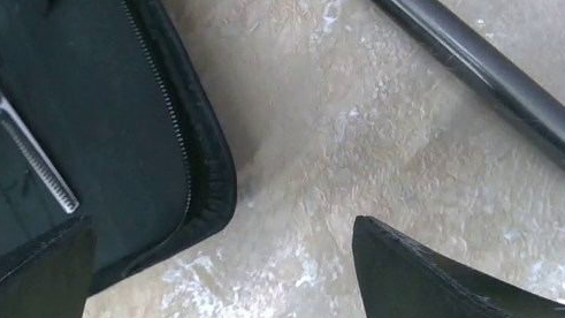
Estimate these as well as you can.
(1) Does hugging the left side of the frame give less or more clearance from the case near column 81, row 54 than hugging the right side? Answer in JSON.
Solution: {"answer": "less"}
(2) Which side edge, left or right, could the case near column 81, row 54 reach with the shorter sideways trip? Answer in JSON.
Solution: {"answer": "left"}
